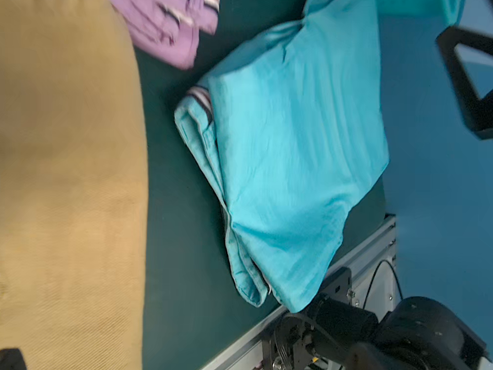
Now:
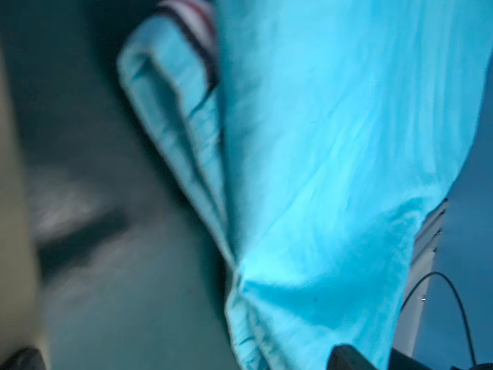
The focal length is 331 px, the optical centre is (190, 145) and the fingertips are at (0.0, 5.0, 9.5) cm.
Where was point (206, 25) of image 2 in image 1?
[206, 98]
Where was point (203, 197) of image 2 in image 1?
[210, 173]
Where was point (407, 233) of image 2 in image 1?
[337, 213]
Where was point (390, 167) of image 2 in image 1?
[317, 171]
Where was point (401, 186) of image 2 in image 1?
[328, 185]
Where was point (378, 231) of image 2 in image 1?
[316, 211]
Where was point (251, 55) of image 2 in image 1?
[224, 108]
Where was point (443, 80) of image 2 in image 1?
[343, 115]
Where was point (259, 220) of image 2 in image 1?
[235, 182]
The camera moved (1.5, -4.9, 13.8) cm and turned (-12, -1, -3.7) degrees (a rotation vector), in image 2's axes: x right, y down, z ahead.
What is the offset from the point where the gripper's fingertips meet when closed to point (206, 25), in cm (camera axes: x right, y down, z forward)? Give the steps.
Same point in image 1: (206, 98)
Lens distortion: small
Corrected for the turn = (206, 98) rotated by (12, 1, 3.7) degrees = (218, 25)
Disparity in x = 218 - 206 = 12 px
Pixels from centre = 218 - 190 = 28 px
Depth = (focal length × move right - pixels from centre × move ahead) / disparity = (331 × 1.5 - 28 × 13.8) / 12 = (496.5 - 386.4) / 12 = 110.1 / 12 = 9.2 cm
Right of the camera ≈ 0.4 cm
Down from the camera ≈ -3.1 cm
From the fingertips = (right, down, depth) - fingertips = (0.4, -3.1, 9.2) - (0.0, 5.0, 9.5) = (0.4, -8.1, -0.3) cm
Between the fingers? no
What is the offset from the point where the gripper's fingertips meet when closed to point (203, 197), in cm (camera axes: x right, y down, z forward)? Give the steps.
Same point in image 1: (210, 173)
Lens distortion: small
Corrected for the turn = (210, 173) rotated by (12, 1, 3.7) degrees = (216, 105)
Disparity in y = 105 - 197 = -92 px
Pixels from centre = 105 - 145 = -40 px
Depth = (focal length × move down - pixels from centre × move ahead) / disparity = (331 × (-4.9) - (-40) × 13.8) / (-92) = (-1621.9 - (-552)) / (-92) = -1069.9 / (-92) = 11.6 cm
Right of the camera = (x - centre x) × depth / focal length = (203 - 190) × 11.6 / 331 = 0.5 cm
Down from the camera = (y - centre y) × depth / focal length = (197 - 145) × 11.6 / 331 = 1.8 cm
From the fingertips = (right, down, depth) - fingertips = (0.5, 1.8, 11.6) - (0.0, 5.0, 9.5) = (0.5, -3.2, 2.1) cm
Between the fingers? no
